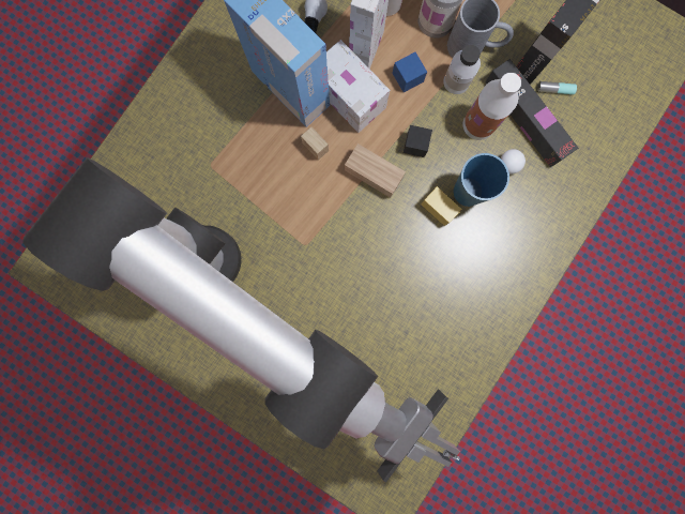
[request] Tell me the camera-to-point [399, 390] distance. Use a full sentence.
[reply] In camera coordinates, point [399, 390] has a depth of 0.869 m.
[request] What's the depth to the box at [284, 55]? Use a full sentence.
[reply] The box at [284, 55] appears at a camera distance of 0.692 m.
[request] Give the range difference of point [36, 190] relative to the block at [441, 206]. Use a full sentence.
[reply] Measured from the camera, point [36, 190] sits behind the block at [441, 206] by 0.811 m.
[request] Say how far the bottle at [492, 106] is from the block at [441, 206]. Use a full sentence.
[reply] Going straight from the bottle at [492, 106] to the block at [441, 206] covers 0.179 m.
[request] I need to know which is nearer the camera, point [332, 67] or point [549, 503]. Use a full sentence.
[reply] Of point [332, 67] and point [549, 503], the one in front from the camera's view is point [332, 67].
